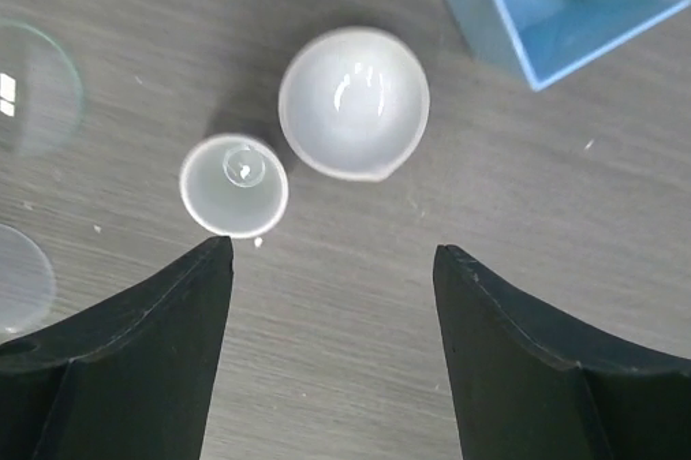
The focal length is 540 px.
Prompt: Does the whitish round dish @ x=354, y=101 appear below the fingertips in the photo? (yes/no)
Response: No.

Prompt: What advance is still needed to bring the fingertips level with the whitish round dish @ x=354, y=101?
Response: The approach depth from the fingertips to the whitish round dish @ x=354, y=101 is about 0.102 m.

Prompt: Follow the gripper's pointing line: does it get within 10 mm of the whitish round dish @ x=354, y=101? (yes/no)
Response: no

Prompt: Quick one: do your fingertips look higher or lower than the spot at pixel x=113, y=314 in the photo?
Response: The fingertips are higher in the photo.

